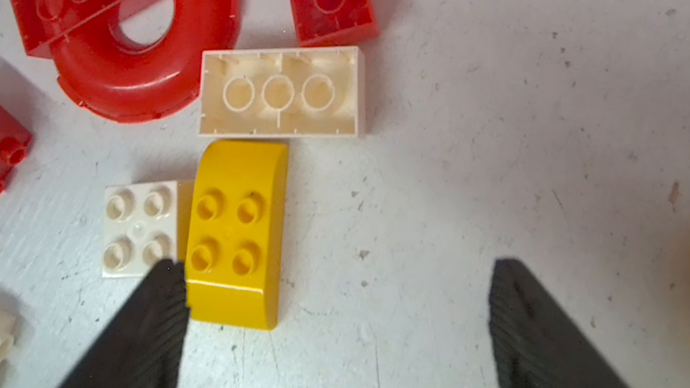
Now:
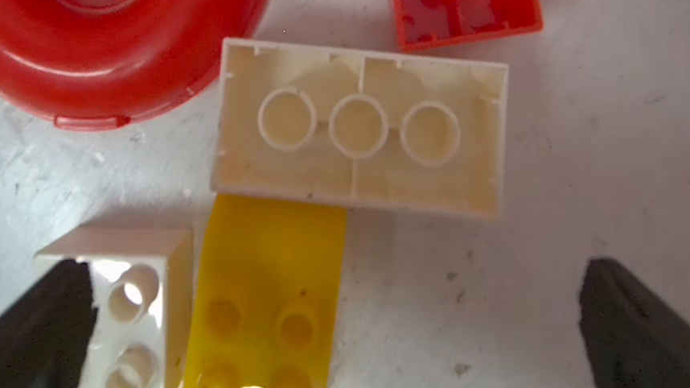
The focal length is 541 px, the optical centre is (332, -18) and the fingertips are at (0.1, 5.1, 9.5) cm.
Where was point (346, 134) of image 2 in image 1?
[271, 98]
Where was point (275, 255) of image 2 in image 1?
[236, 171]
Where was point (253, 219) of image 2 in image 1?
[223, 152]
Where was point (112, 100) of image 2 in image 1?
[150, 103]
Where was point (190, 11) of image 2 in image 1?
[192, 46]
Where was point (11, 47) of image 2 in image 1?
[93, 76]
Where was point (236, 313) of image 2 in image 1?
[214, 207]
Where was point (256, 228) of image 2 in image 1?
[224, 156]
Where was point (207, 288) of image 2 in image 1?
[198, 196]
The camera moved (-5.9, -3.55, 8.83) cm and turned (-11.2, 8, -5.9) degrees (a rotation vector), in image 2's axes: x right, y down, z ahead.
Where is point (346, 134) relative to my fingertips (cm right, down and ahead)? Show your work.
Match in image 1: (271, 98)
Lens distortion: small
Corrected for the turn = (271, 98) rotated by (11.2, -8, 5.9) degrees = (188, -19)
Shift in x = 188 - 346 = -158 px
Pixels from centre = 188 - 332 = -144 px
Depth = (focal length · move right - pixels from centre · move ahead) / shift = (541 · (-5.9) - (-144) · 8.83) / (-158) = (-3191.9 - (-1271.52)) / (-158) = -1920.38 / (-158) = 12.2 cm
Right of the camera ≈ 0.3 cm
Down from the camera ≈ 3.2 cm
Offset = (right, down, depth) - fingertips = (0.3, 3.2, 12.2) - (0.1, 5.1, 9.5) = (0.2, -1.9, 2.7) cm
Would closing now pinch that exact spot? no
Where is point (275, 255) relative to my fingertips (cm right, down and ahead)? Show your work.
Match in image 1: (236, 171)
Lens distortion: small
Corrected for the turn = (236, 171) rotated by (11.2, -8, 5.9) degrees = (148, 49)
Shift in y = 49 - 255 = -206 px
Pixels from centre = 49 - (-18) = 67 px
Depth = (focal length · move down - pixels from centre · move ahead) / shift = (541 · (-3.55) - 67 · 8.83) / (-206) = (-1920.55 - 591.61) / (-206) = -2512.16 / (-206) = 12.2 cm
Right of the camera ≈ -1.3 cm
Down from the camera ≈ 5.7 cm
Offset = (right, down, depth) - fingertips = (-1.3, 5.7, 12.2) - (0.1, 5.1, 9.5) = (-1.4, 0.6, 2.7) cm
Would closing now pinch that exact spot? no
